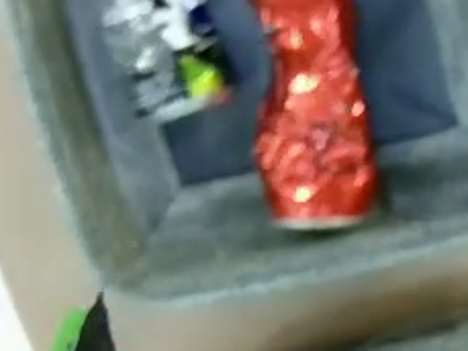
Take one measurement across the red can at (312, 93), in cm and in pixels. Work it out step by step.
Real span ≈ 4.4 cm
Opposite edges: (267, 100), (360, 87)
Span in the image = √((360 - 267)² + (100 - 87)²) = 94 px
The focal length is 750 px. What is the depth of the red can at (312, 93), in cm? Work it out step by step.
Distance from the camera = focal length × real span / span in the image = 750 × 4.4 / 94 = 35.1 cm
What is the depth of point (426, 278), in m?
0.41
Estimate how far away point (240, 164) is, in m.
0.40
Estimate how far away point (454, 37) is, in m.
0.37
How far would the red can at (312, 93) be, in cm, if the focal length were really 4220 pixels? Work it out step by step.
Distance from the camera = focal length × real span / span in the image = 4220 × 4.4 / 94 = 197.5 cm
